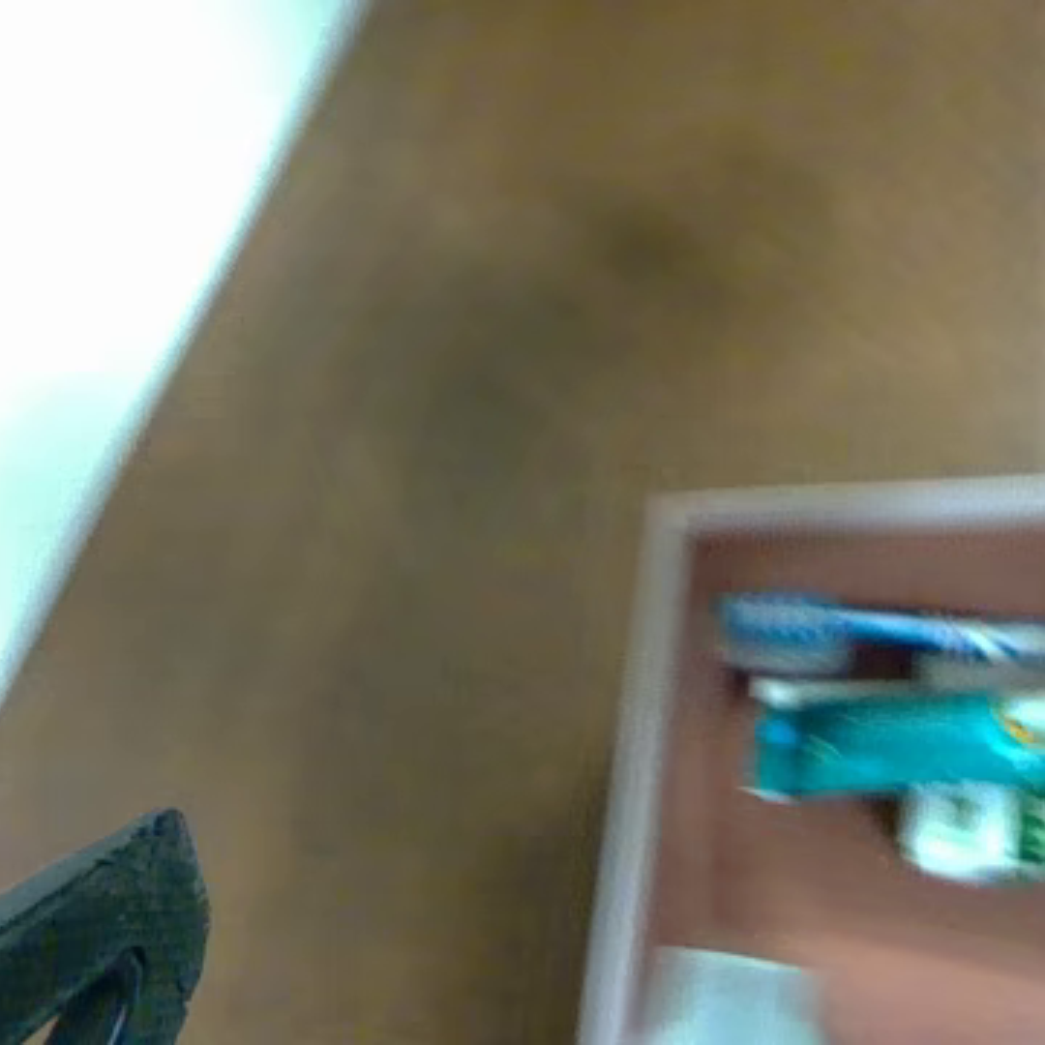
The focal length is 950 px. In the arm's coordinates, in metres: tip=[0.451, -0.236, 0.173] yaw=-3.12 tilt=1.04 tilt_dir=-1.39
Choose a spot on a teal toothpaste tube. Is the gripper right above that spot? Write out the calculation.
Teal toothpaste tube: at (857, 738)
Where the gripper would land: (846, 1015)
Offset right in the picture ~ 0.012 m
Offset up in the picture ~ 0.059 m
Picture right, in the arm's axes = (cos(yaw), sin(yaw)) = (cos(-3.12), sin(-3.12)) = (-1.000, -0.022)
Picture up, in the arm's axes = (-sin(yaw), cos(yaw)) = (0.022, -1.000)
Move = offset right * picture right + offset up * picture up = 0.012 * (-1.000, -0.022) + 0.059 * (0.022, -1.000) = (-0.011, -0.059) m
Target = tip + move = (0.451, -0.236) + (-0.011, -0.059) = (0.440, -0.295) m
Distance to move = sqrt((-0.011)**2 + (-0.059)**2) = 0.060 m
Lined up (within 0.02 m)? 0.060 >= 0.02, so no
